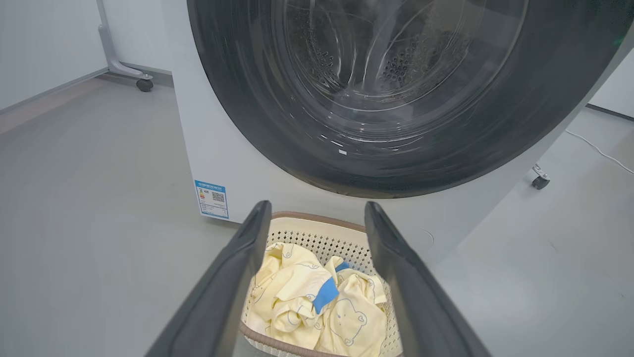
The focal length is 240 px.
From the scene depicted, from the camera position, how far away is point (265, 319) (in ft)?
1.305

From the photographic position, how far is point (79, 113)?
83.4cm

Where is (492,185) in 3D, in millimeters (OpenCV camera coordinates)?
(304, 20, 416)

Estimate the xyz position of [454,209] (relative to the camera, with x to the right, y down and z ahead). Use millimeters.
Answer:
(262, 68, 461)

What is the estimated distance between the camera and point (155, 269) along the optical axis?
482 mm

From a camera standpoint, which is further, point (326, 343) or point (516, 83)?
point (326, 343)

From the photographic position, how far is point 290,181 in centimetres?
46.4

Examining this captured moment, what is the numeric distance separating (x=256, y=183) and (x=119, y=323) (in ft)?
1.098

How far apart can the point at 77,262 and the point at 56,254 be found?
5.3 centimetres

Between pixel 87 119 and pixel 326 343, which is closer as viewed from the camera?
pixel 326 343

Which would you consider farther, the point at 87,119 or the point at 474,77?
the point at 87,119

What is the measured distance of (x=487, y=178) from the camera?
0.408m

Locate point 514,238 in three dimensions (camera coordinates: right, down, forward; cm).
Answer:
(60.7, 19.9, 73.4)

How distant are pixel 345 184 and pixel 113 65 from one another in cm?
114.6

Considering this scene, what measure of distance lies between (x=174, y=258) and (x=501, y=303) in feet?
2.450

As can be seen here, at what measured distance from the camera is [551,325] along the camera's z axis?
1.746 feet

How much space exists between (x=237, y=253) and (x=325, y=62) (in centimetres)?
35.3

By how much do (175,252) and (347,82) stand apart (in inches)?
19.27

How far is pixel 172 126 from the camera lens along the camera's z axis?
0.861m

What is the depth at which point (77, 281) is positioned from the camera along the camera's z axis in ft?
1.435

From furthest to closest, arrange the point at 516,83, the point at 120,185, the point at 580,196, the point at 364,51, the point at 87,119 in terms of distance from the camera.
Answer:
1. the point at 580,196
2. the point at 87,119
3. the point at 120,185
4. the point at 364,51
5. the point at 516,83

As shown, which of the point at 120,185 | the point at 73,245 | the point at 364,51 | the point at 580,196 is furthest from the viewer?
the point at 580,196

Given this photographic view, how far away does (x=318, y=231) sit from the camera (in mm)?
490
